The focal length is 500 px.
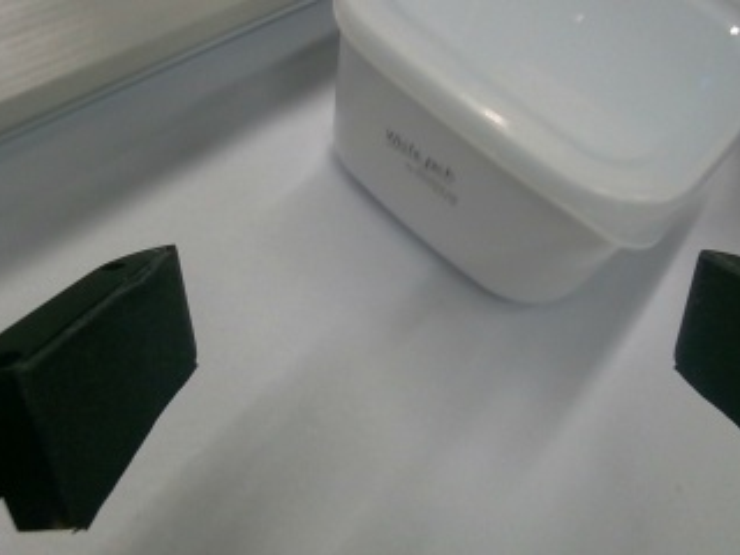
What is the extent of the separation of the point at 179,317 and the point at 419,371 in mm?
81

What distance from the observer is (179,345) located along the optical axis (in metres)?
0.088

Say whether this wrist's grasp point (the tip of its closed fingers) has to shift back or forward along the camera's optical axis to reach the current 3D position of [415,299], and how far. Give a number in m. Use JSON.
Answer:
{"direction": "forward", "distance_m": 0.050}

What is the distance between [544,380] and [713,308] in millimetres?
80

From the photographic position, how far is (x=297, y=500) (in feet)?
0.418

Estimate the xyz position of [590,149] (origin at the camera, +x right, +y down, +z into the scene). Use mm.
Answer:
(54, -32, 120)

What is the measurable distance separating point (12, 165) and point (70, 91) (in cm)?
3.1

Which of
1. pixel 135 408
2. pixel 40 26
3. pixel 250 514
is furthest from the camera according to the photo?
pixel 40 26

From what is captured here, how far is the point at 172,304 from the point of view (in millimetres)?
87

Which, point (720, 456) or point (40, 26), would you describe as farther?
point (40, 26)

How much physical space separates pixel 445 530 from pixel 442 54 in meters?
0.122

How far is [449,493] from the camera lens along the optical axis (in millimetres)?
133

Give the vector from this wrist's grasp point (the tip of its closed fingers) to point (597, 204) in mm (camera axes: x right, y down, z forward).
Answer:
(37, -25, 3)

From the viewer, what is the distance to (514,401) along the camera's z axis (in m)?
0.149

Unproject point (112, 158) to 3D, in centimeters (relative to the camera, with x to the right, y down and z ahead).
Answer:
(-8.6, -4.0, 17.3)

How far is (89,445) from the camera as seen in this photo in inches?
2.64

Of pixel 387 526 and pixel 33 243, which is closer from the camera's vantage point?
pixel 387 526

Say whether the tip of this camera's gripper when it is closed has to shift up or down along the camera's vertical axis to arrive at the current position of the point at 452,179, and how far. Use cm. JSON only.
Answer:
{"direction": "up", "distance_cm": 3.6}

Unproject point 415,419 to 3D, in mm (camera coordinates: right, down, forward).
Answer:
(13, 40, 142)

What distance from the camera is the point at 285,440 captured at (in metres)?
0.135

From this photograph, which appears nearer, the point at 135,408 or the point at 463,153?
the point at 135,408

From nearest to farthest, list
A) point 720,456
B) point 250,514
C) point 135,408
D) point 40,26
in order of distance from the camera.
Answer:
point 135,408 → point 250,514 → point 720,456 → point 40,26

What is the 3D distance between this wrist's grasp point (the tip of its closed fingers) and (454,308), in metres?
0.052

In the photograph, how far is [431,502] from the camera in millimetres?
131

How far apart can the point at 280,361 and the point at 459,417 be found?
5.4cm

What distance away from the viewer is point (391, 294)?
162 mm

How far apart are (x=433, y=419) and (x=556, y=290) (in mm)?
58
